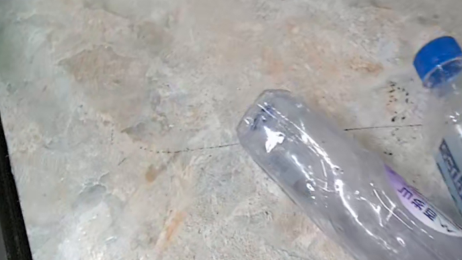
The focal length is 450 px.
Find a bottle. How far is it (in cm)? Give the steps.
Pixel: (414, 249)
Edges: (345, 248), (403, 180)
Apparent size = √((403 − 345)² + (248 − 180)²) = 89 px
Physical size ≈ 4.9 cm
Depth = focal length × physical size / apparent size = 450 × 4.9 / 89 = 24.8 cm
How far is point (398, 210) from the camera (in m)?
0.252
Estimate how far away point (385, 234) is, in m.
0.250
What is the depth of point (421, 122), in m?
0.331
